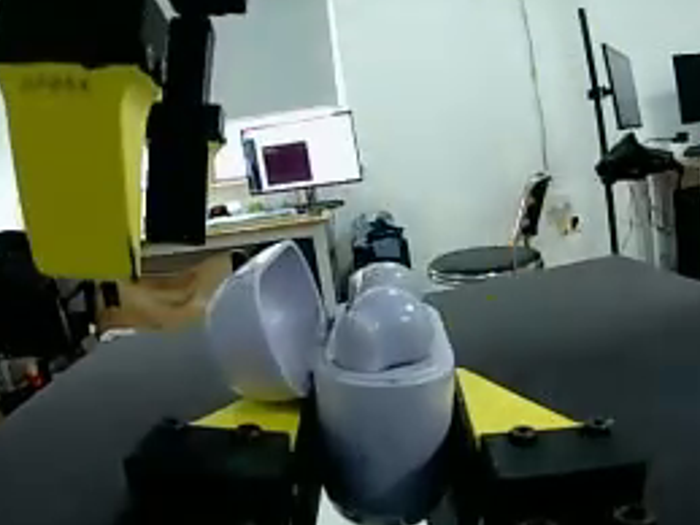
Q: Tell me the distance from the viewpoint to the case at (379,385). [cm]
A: 8.6 centimeters
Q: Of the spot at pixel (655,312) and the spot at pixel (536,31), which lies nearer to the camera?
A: the spot at pixel (655,312)
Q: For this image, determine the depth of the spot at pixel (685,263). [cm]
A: 239.2 centimeters
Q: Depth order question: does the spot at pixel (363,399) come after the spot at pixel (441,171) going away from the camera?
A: no
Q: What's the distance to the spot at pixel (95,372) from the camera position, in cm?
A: 55.7 centimeters
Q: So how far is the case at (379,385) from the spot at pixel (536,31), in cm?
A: 310.1 centimeters
